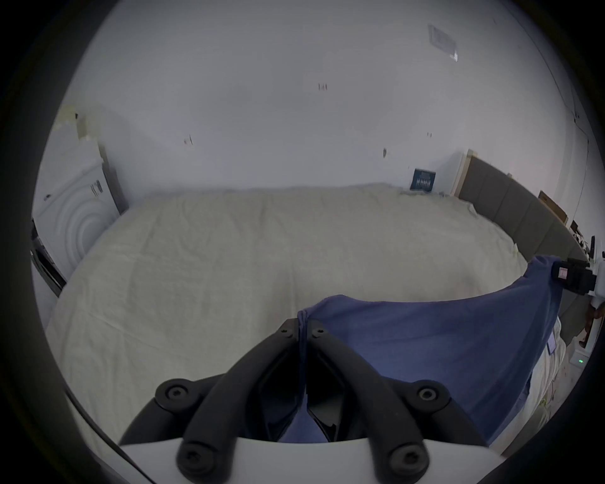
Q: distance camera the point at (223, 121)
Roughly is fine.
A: 64 cm
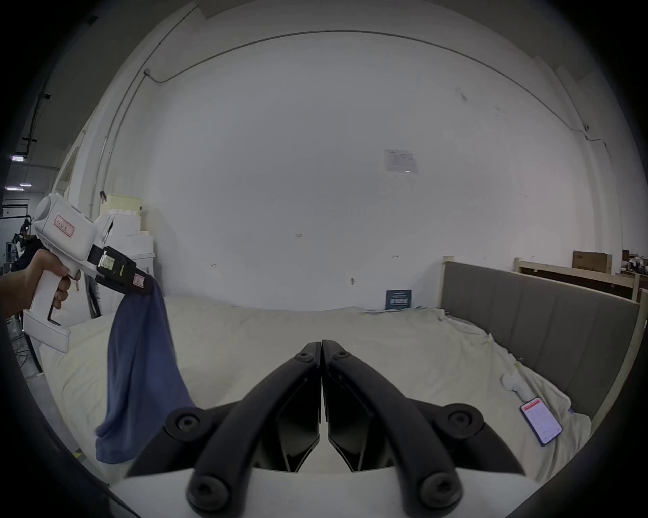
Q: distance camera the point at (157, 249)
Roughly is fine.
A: 130 cm
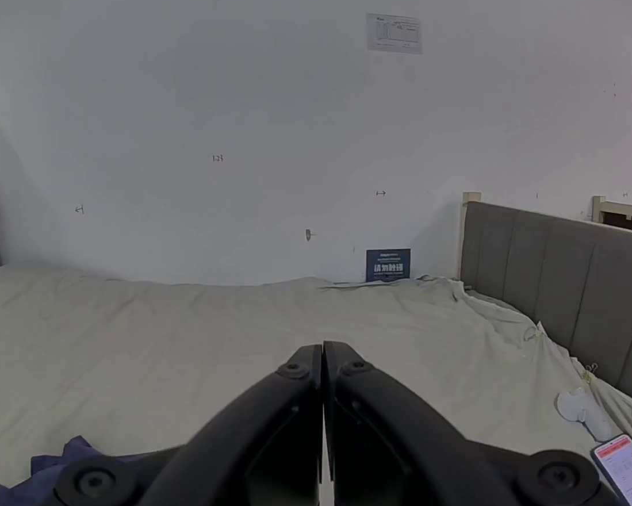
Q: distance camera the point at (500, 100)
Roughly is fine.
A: 112 cm
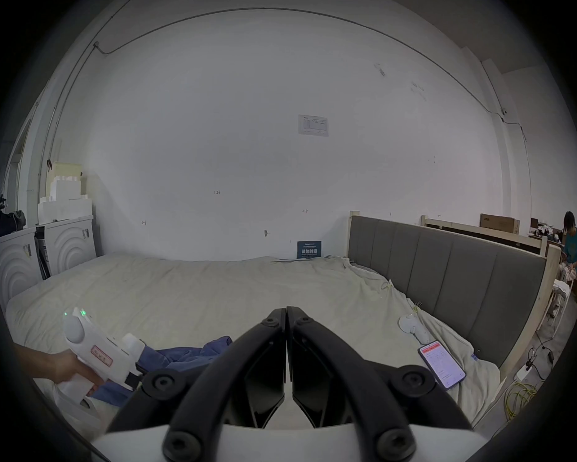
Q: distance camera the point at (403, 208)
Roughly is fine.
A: 133 cm
